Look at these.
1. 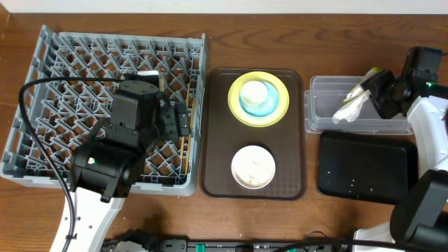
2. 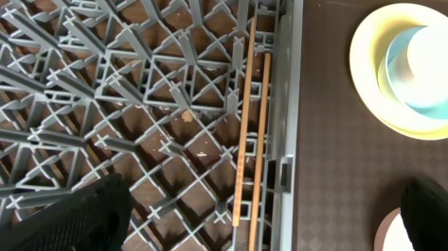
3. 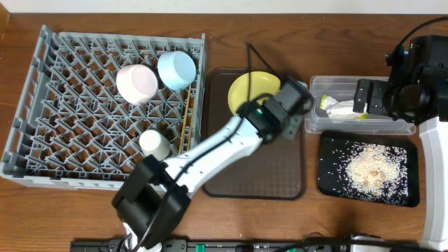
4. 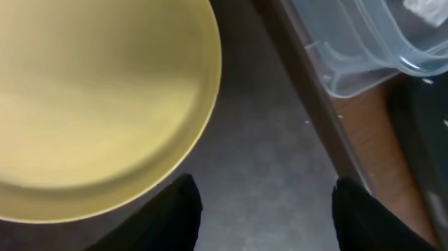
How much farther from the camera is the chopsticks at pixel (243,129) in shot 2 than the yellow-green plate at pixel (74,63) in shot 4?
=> 14.5cm
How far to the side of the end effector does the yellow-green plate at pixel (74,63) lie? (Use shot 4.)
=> 12.3cm to the left
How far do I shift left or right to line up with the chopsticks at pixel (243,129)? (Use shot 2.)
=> 2.4cm to the left
